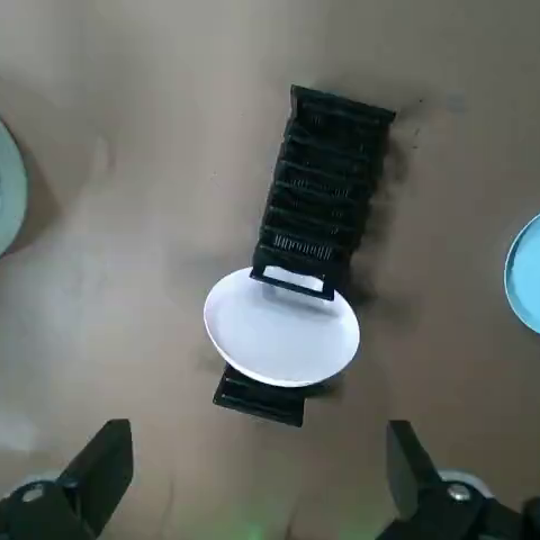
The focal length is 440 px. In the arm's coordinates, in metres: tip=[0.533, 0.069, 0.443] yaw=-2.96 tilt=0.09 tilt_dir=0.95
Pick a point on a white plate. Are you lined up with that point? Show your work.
White plate: at (282, 331)
Spot straight below the gripper: (301, 257)
Error right in the picture ≈ -0.023 m
Error up in the picture ≈ -0.085 m
Picture right, in the arm's axes = (cos(yaw), sin(yaw)) = (cos(-2.96), sin(-2.96)) = (-0.984, -0.181)
Picture up, in the arm's axes = (-sin(yaw), cos(yaw)) = (0.181, -0.984)
Move = error right * picture right + error up * picture up = -0.023 * (-0.984, -0.181) + (-0.085) * (0.181, -0.984) = (0.007, 0.088) m
New position = tip + move = (0.533, 0.069) + (0.007, 0.088) = (0.540, 0.157) m
Distance to move = sqrt(0.007^2 + 0.088^2) = 0.088 m
Lined up (within 0.02 m)? 0.088 >= 0.02, so no
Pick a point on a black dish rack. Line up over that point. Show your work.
Black dish rack: at (324, 169)
Spot straight below the gripper: (301, 257)
Error right in the picture ≈ 0.028 m
Error up in the picture ≈ 0.108 m
Picture right, in the arm's axes = (cos(yaw), sin(yaw)) = (cos(-2.96), sin(-2.96)) = (-0.984, -0.181)
Picture up, in the arm's axes = (-sin(yaw), cos(yaw)) = (0.181, -0.984)
Move = error right * picture right + error up * picture up = 0.028 * (-0.984, -0.181) + 0.108 * (0.181, -0.984) = (-0.008, -0.111) m
New position = tip + move = (0.533, 0.069) + (-0.008, -0.111) = (0.525, -0.042) m
Distance to move = sqrt((-0.008)^2 + (-0.111)^2) = 0.111 m
Already lined up (within 0.02 m)? 0.111 >= 0.02, so no
